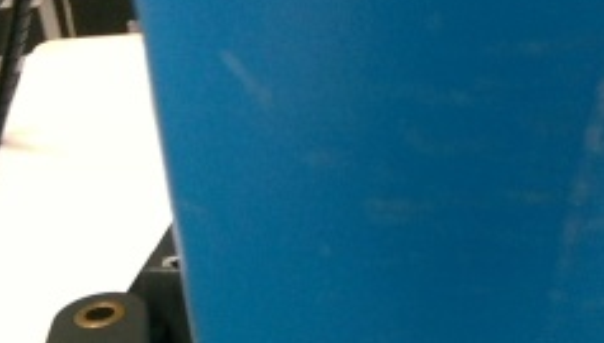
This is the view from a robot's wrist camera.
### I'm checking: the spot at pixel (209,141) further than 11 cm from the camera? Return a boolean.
false

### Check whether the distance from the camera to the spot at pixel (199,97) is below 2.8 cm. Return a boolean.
false

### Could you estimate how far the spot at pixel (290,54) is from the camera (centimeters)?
4.2 cm.

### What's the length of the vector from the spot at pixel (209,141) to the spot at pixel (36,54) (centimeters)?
Somewhere around 56.5 cm.

